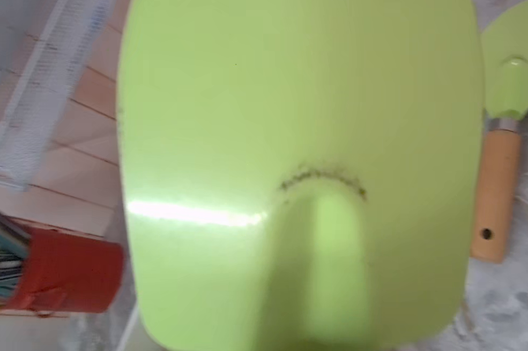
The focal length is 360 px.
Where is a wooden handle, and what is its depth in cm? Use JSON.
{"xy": [501, 145], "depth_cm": 22.7}
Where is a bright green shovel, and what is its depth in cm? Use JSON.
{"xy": [301, 78], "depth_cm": 6.2}
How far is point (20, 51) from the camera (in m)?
0.447
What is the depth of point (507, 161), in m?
0.224
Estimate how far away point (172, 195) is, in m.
0.065
